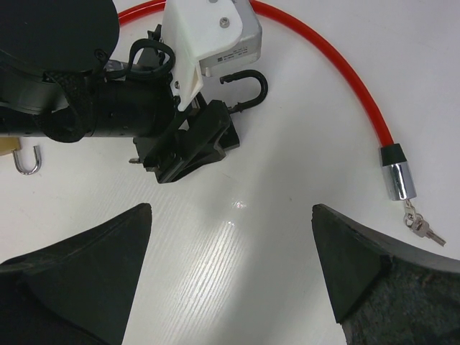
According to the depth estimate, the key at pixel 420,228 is 30.3 cm from the camera.
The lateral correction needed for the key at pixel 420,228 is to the right.
